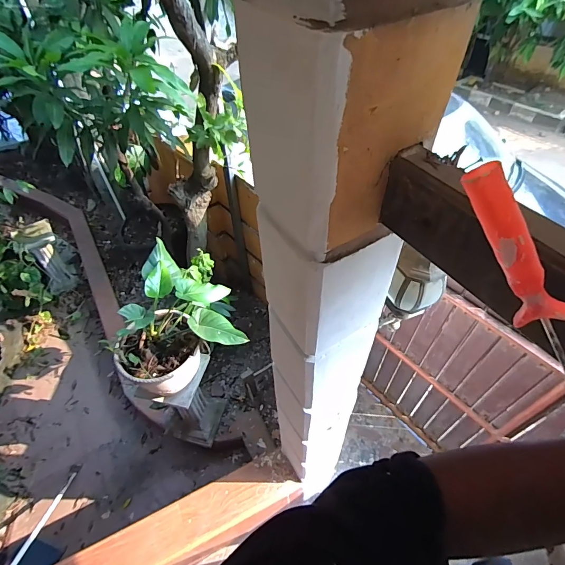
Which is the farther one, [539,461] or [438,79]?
[438,79]

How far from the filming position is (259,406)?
2.250 metres

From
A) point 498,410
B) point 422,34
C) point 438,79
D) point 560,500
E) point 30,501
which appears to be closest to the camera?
point 560,500

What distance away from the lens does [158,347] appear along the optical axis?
1.641 metres

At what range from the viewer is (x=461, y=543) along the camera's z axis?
0.288 m

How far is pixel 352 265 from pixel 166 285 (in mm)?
1157

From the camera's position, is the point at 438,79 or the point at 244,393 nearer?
the point at 438,79

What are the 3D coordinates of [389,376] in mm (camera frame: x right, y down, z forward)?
(723, 634, 2374)

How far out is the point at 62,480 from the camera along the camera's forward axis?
7.029ft

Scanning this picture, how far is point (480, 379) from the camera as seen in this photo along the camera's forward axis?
1750 millimetres

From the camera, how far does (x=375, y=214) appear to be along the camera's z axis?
521 mm

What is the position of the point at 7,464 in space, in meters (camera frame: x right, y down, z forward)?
(-1.710, 1.131, 2.184)

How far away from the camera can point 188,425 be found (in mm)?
2064

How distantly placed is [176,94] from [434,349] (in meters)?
1.727

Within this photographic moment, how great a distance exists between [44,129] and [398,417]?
2.534m

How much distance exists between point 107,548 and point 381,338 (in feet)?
5.654

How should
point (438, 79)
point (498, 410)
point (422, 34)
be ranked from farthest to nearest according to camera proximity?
point (498, 410) > point (438, 79) > point (422, 34)

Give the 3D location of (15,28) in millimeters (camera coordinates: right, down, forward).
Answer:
(-972, -926, 1278)

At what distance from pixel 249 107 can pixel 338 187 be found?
0.608 feet

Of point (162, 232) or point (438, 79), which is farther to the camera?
point (162, 232)

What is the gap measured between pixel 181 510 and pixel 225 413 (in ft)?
2.071

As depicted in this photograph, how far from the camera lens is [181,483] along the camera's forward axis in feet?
6.952

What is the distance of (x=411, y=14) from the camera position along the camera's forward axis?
1.124ft
